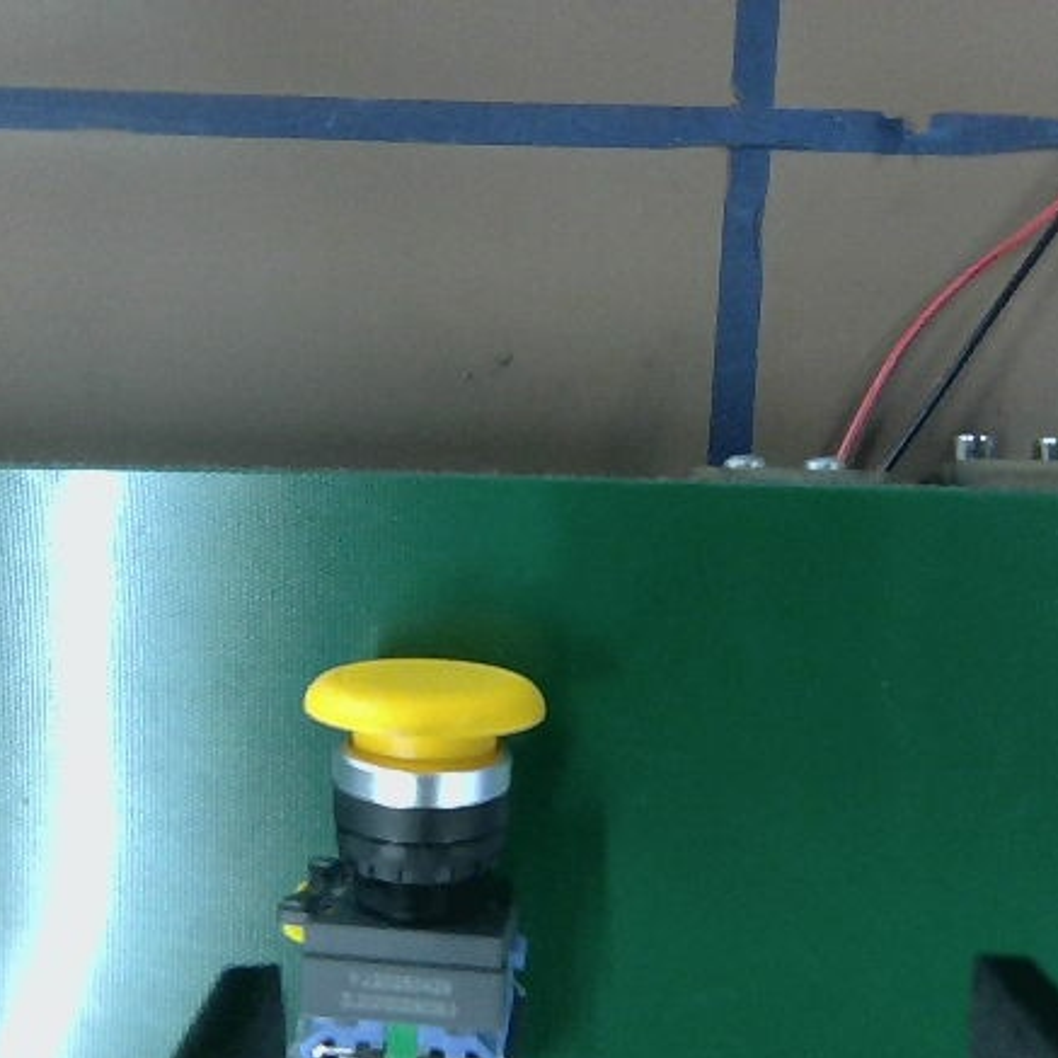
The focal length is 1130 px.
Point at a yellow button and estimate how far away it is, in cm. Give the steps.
Position in the image: (405, 708)
Opposite edges: (308, 711), (543, 711)
Apparent size = 543 − 308 = 235 px
Real size ≈ 4.0 cm
Distance = focal length × real size / apparent size = 1130 × 4.0 / 235 = 19.2 cm
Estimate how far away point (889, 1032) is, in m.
0.205
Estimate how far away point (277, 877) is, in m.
0.210
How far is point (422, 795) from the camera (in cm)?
18.1
